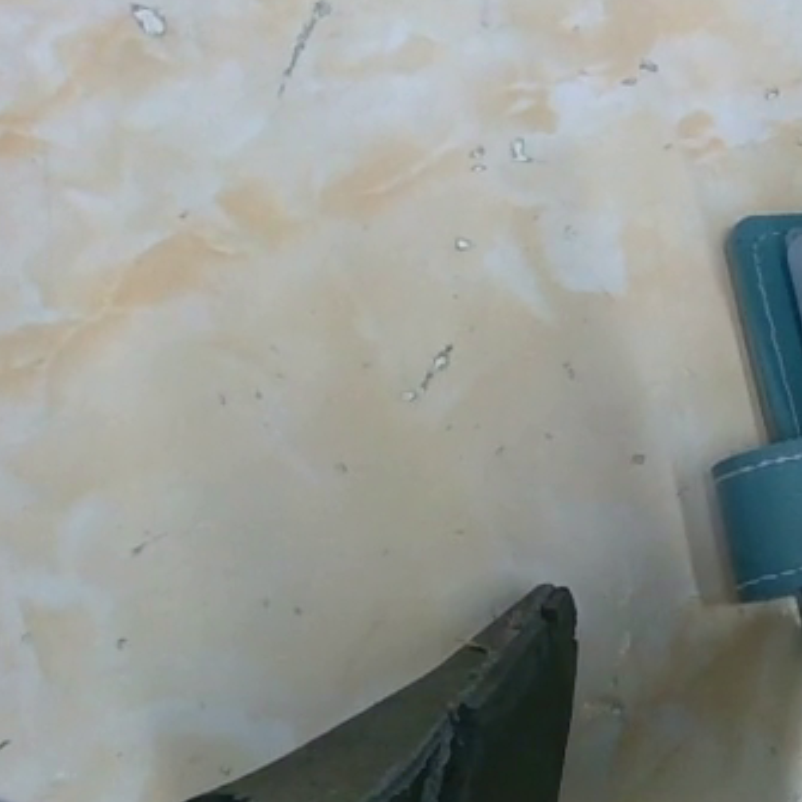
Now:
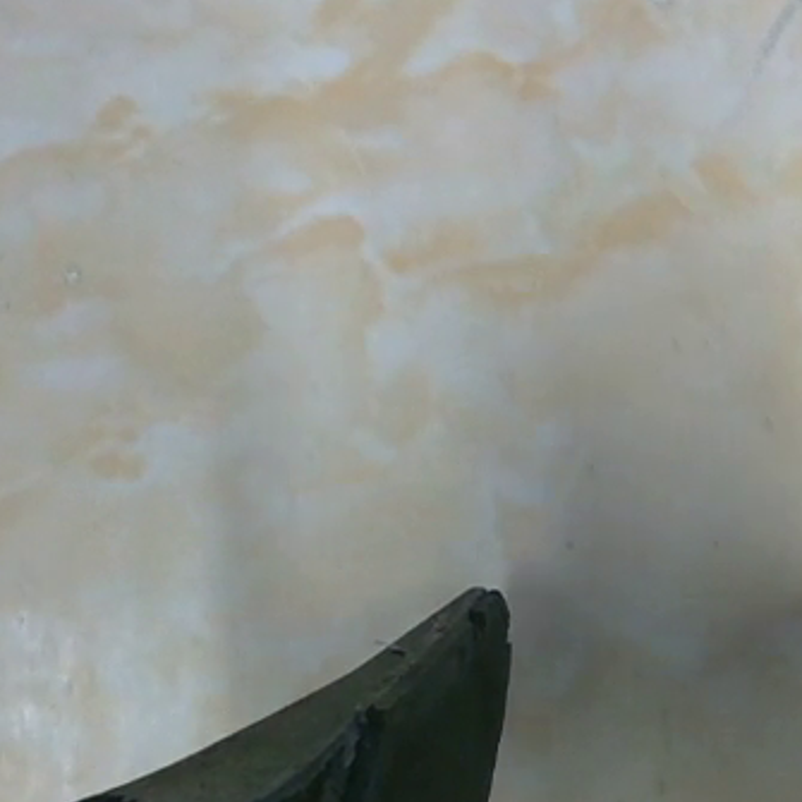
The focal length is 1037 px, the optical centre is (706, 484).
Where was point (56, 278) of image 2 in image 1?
out of view
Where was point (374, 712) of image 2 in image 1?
on the gripper
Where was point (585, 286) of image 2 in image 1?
[104, 350]
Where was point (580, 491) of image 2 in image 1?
[126, 579]
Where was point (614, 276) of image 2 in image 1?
[138, 335]
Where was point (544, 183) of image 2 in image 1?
[40, 243]
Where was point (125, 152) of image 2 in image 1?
out of view
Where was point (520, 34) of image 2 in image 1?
out of view
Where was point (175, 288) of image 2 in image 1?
out of view
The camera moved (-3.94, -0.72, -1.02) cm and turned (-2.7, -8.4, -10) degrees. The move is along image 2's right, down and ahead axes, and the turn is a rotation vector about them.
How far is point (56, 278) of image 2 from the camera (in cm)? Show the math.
Match in image 1: out of view, so can't triangulate
Estimated depth ≈ 15.4 cm
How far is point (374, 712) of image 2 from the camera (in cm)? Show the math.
Match in image 1: it moves with the camera, so can't triangulate
Estimated depth ≈ 9.6 cm
